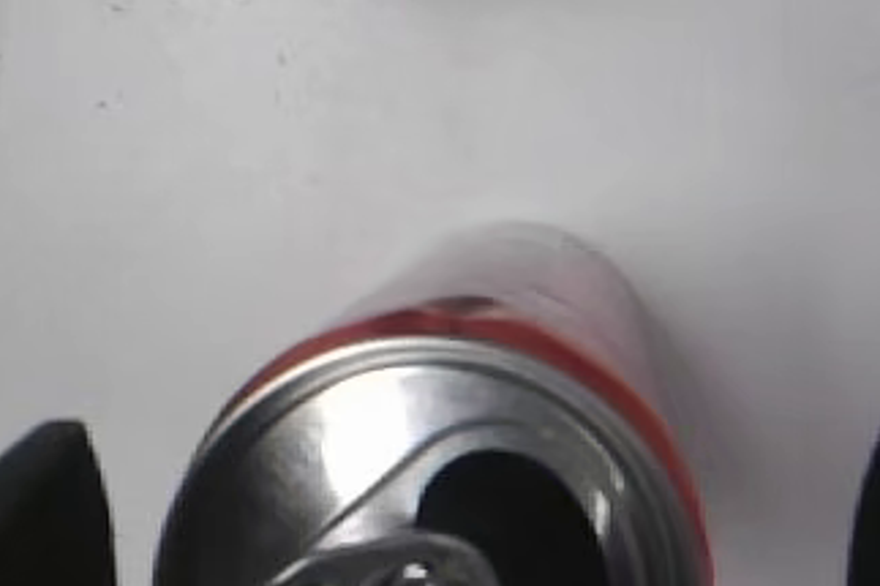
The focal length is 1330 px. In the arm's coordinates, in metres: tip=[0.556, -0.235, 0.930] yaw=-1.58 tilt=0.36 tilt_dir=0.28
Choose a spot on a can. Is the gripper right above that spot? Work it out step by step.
Can: pixel (434, 565)
Going straight down, the gripper lands at: (490, 512)
Offset right in the picture ≈ -0.006 m
Offset up in the picture ≈ -0.005 m
Picture right, in the arm's axes = (cos(yaw), sin(yaw)) = (cos(-1.58), sin(-1.58)) = (-0.009, -1.000)
Picture up, in the arm's axes = (-sin(yaw), cos(yaw)) = (1.000, -0.009)
Move = offset right · picture right + offset up · picture up = -0.006 · (-0.009, -1.000) + (-0.005) · (1.000, -0.009) = (-0.005, 0.006) m
Target = tip + move = (0.556, -0.235) + (-0.005, 0.006) = (0.551, -0.229) m
Distance to move = √((-0.005)² + 0.006²) = 0.008 m
Lined up (within 0.02 m)? 0.008 < 0.02, so yes
